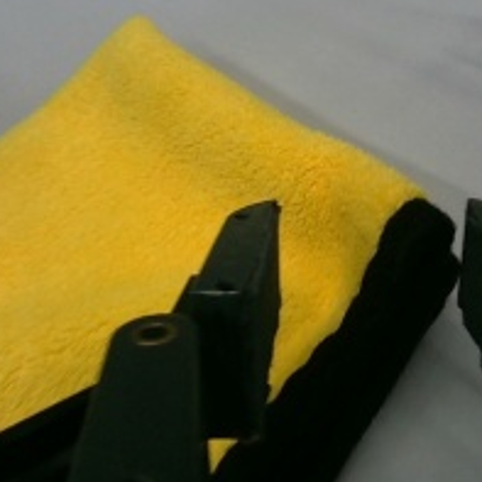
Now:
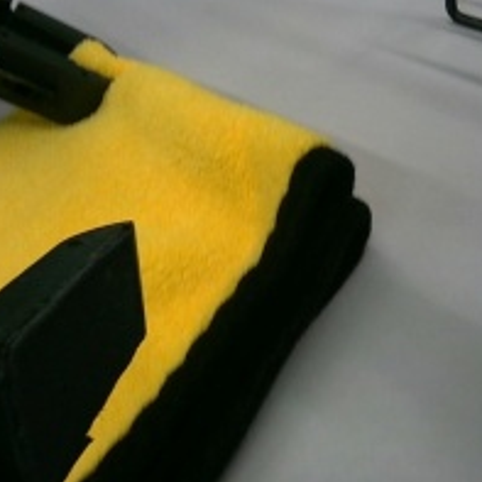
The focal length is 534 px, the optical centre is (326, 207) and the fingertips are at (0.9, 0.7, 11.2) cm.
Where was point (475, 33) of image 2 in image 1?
out of view
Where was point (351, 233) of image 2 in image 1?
[433, 310]
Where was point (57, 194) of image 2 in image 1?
[104, 223]
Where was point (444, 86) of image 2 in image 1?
out of view
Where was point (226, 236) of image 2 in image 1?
[300, 287]
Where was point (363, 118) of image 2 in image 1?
[441, 142]
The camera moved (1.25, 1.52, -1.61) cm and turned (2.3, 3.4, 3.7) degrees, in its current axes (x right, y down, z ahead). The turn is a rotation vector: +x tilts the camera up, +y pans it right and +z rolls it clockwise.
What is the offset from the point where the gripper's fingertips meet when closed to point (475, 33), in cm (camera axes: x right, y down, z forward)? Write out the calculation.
Same point in image 1: out of view, so can't triangulate
Estimated depth ~ 20.5 cm
Right of the camera = (x - centre x) * depth / focal length = (475 - 326) * 20.5 / 534 = 5.7 cm
Down from the camera = (y - centre y) * depth / focal length = (33 - 207) * 20.5 / 534 = -6.7 cm
Offset = (right, down, depth) - fingertips = (5.7, -6.7, 20.5) - (0.9, 0.7, 11.2) = (4.8, -7.4, 9.3) cm
Would closing now pinch that exact spot? no
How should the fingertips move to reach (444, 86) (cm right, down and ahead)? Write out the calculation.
Same point in image 1: out of view, so can't triangulate
Estimated depth ~ 19.2 cm
Right of the camera = (x - centre x) * depth / focal length = (444 - 326) * 19.2 / 534 = 4.2 cm
Down from the camera = (y - centre y) * depth / focal length = (86 - 207) * 19.2 / 534 = -4.4 cm
Offset = (right, down, depth) - fingertips = (4.2, -4.4, 19.2) - (0.9, 0.7, 11.2) = (3.3, -5.1, 8.0) cm
Would closing now pinch that exact spot? no
